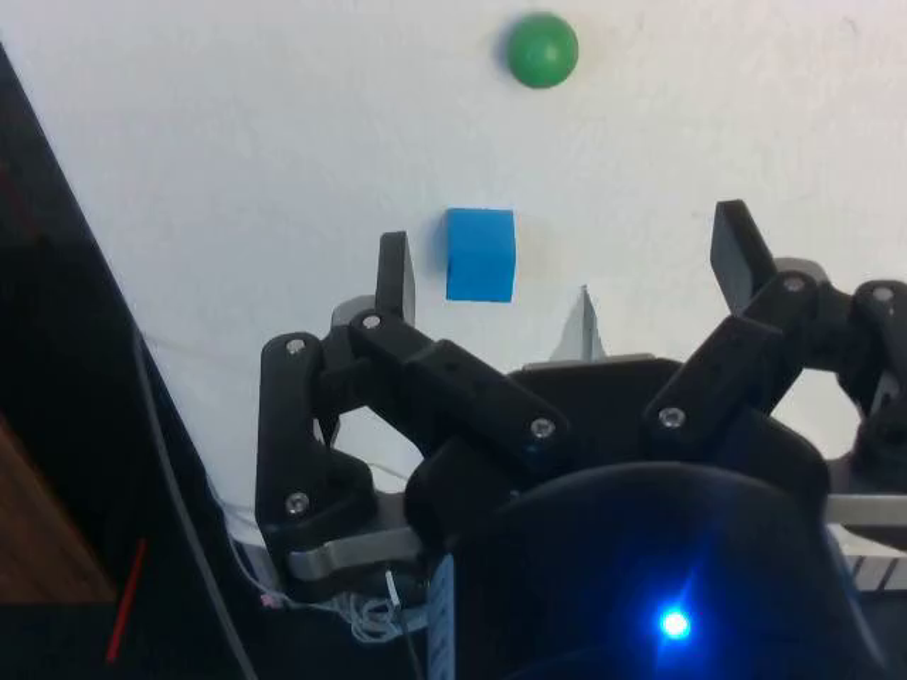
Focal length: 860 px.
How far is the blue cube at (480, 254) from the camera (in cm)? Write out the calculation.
Real size: about 6.7 cm
Endpoints: (480, 210), (480, 301)
Size in pixels = 301 - 210 = 91 px
Depth = focal length * real size / size in pixels = 860 * 6.7 / 91 = 63.3 cm
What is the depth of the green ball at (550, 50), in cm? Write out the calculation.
Real size: about 4.1 cm
Endpoints: (508, 50), (577, 50)
Size in pixels = 577 - 508 = 69 px
Depth = focal length * real size / size in pixels = 860 * 4.1 / 69 = 51.1 cm
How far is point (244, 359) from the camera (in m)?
0.759
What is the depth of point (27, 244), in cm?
136.3
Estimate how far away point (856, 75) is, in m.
0.562
